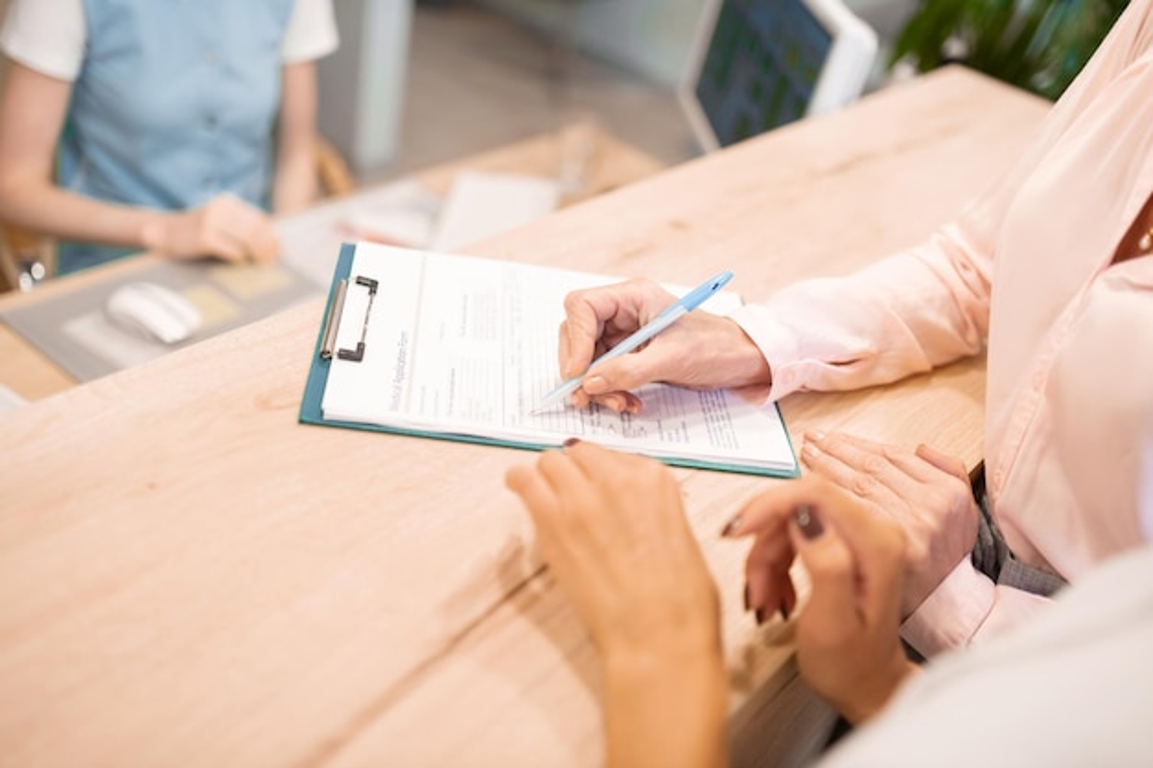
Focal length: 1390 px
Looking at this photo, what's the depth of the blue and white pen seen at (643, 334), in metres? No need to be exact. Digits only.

0.78

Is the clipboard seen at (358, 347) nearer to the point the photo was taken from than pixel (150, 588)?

nope

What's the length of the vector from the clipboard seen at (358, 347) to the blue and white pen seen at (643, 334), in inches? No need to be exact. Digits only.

6

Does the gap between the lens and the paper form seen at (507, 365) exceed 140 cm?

nope

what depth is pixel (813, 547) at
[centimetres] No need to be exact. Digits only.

64

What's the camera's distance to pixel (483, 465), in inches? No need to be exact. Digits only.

29

